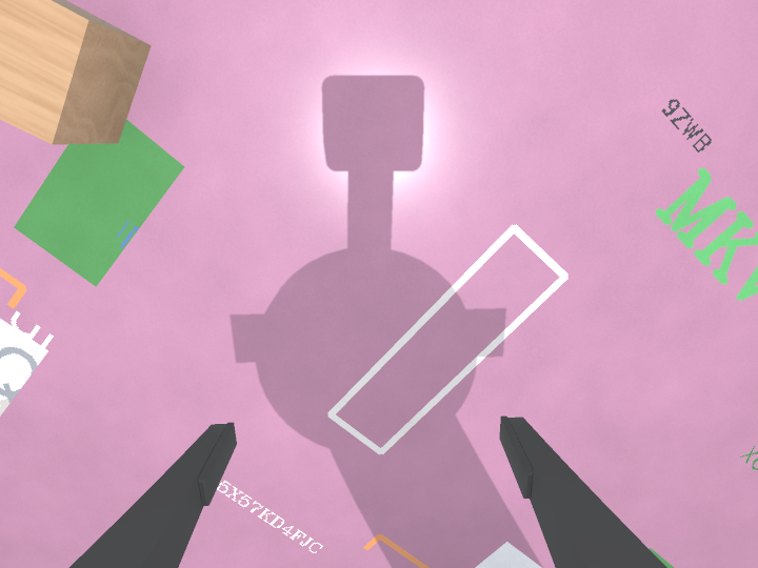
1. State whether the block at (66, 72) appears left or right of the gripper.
left
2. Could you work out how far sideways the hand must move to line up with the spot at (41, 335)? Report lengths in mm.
left by 150
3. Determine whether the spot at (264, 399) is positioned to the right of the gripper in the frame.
Nope
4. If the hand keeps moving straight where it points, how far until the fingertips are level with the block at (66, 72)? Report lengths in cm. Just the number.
5.7
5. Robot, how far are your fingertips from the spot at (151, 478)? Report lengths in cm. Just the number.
17.6
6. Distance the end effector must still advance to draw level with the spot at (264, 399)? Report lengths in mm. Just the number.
96
